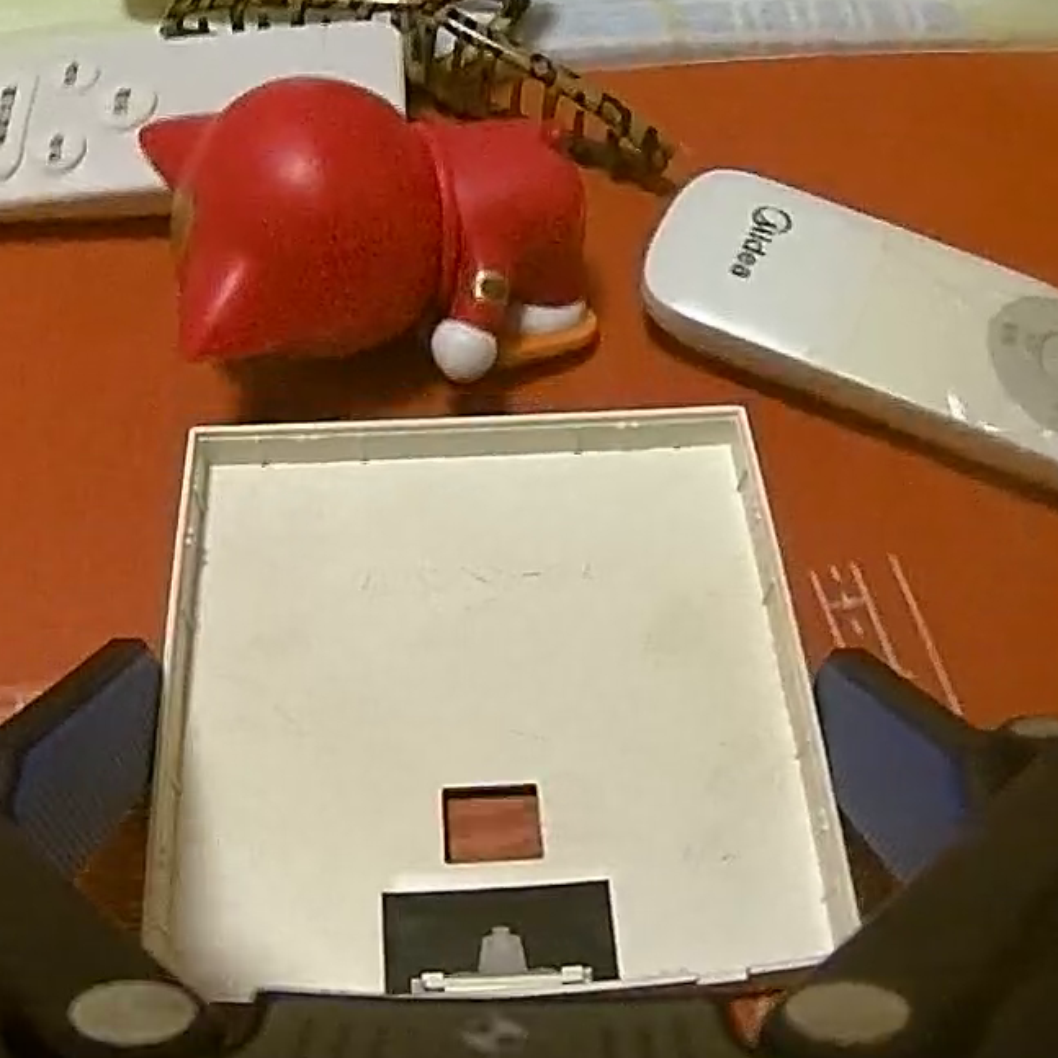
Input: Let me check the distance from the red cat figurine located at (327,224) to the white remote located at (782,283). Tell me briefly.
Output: The distance is about 7.8 cm.
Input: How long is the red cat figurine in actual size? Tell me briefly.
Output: I'd put the red cat figurine at 6.6 cm.
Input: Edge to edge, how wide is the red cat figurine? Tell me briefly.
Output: Around 4.0 cm across.
